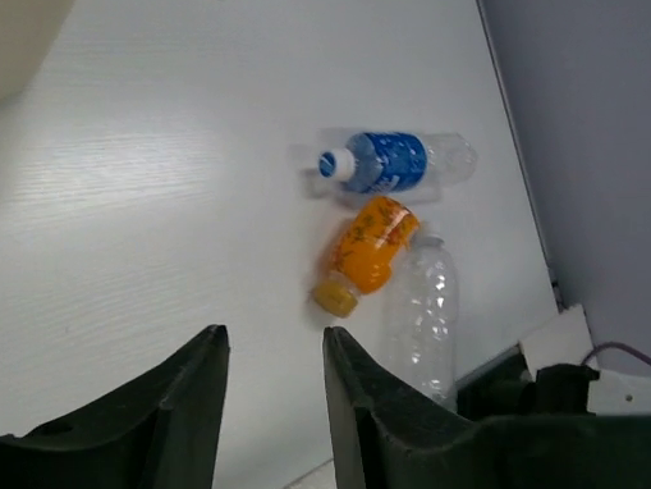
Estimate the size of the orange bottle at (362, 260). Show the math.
Real span ≈ 12.1 cm
Endpoints: (328, 311), (399, 205)
Span in the image = √((399 - 328)² + (311 - 205)²) = 128 px
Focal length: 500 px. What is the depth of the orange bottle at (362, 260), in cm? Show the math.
Distance = focal length · real span / span in the image = 500 · 12.1 / 128 = 47.3 cm
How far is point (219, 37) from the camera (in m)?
0.461
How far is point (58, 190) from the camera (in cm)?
36.5
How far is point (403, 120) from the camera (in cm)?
59.8
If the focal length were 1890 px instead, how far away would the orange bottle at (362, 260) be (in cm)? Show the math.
Distance = focal length · real span / span in the image = 1890 · 12.1 / 128 = 178.7 cm
